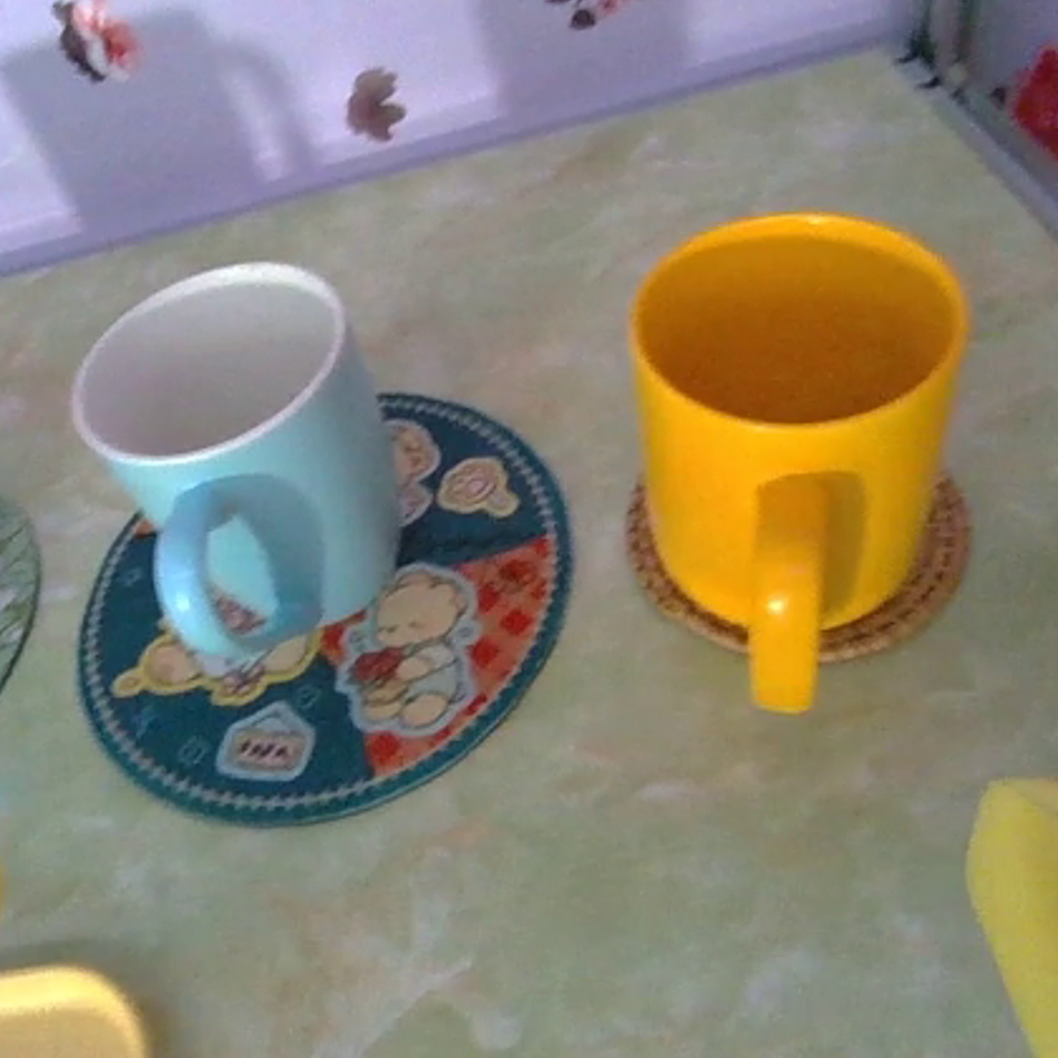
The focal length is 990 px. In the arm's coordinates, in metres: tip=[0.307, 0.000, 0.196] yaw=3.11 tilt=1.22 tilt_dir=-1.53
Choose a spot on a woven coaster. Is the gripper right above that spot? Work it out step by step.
Woven coaster: at (928, 580)
Spot straight below the gripper: below the image
Offset right in the image ~ 0.104 m
Offset up in the image ~ 0.141 m
Image right, in the arm's axes = (cos(yaw), sin(yaw)) = (cos(3.11), sin(3.11)) = (-1.000, 0.032)
Image up, in the arm's axes = (-sin(yaw), cos(yaw)) = (-0.032, -1.000)
Move = offset right * image right + offset up * image up = 0.104 * (-1.000, 0.032) + 0.141 * (-0.032, -1.000) = (-0.109, -0.138) m
Target = tip + move = (0.307, 0.000) + (-0.109, -0.138) = (0.198, -0.138) m
Distance to move = sqrt((-0.109)**2 + (-0.138)**2) = 0.176 m
Lined up (within 0.02 m)? 0.176 >= 0.02, so no
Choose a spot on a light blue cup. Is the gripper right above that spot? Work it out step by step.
Light blue cup: at (243, 454)
Spot straight below the gripper: below the image
Offset right in the image ~ -0.077 m
Offset up in the image ~ 0.142 m
Image right, in the arm's axes = (cos(yaw), sin(yaw)) = (cos(3.11), sin(3.11)) = (-1.000, 0.032)
Image up, in the arm's axes = (-sin(yaw), cos(yaw)) = (-0.032, -1.000)
Move = offset right * image right + offset up * image up = -0.077 * (-1.000, 0.032) + 0.142 * (-0.032, -1.000) = (0.072, -0.144) m
Target = tip + move = (0.307, 0.000) + (0.072, -0.144) = (0.379, -0.144) m
Distance to move = sqrt(0.072**2 + (-0.144)**2) = 0.161 m
Lined up (within 0.02 m)? 0.161 >= 0.02, so no
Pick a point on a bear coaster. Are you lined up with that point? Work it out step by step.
Bear coaster: at (343, 643)
Spot straight below the gripper: below the image
Offset right in the image ~ -0.084 m
Offset up in the image ~ 0.149 m
Image right, in the arm's axes = (cos(yaw), sin(yaw)) = (cos(3.11), sin(3.11)) = (-1.000, 0.032)
Image up, in the arm's axes = (-sin(yaw), cos(yaw)) = (-0.032, -1.000)
Move = offset right * image right + offset up * image up = -0.084 * (-1.000, 0.032) + 0.149 * (-0.032, -1.000) = (0.079, -0.152) m
Target = tip + move = (0.307, 0.000) + (0.079, -0.152) = (0.386, -0.152) m
Distance to move = sqrt(0.079**2 + (-0.152)**2) = 0.171 m
Lined up (within 0.02 m)? 0.171 >= 0.02, so no
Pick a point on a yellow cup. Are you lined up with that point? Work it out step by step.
Yellow cup: at (797, 391)
Spot straight below the gripper: below the image
Offset right in the image ~ 0.074 m
Offset up in the image ~ 0.181 m
Image right, in the arm's axes = (cos(yaw), sin(yaw)) = (cos(3.11), sin(3.11)) = (-1.000, 0.032)
Image up, in the arm's axes = (-sin(yaw), cos(yaw)) = (-0.032, -1.000)
Move = offset right * image right + offset up * image up = 0.074 * (-1.000, 0.032) + 0.181 * (-0.032, -1.000) = (-0.080, -0.179) m
Target = tip + move = (0.307, 0.000) + (-0.080, -0.179) = (0.227, -0.179) m
Distance to move = sqrt((-0.080)**2 + (-0.179)**2) = 0.196 m
Lined up (within 0.02 m)? 0.196 >= 0.02, so no
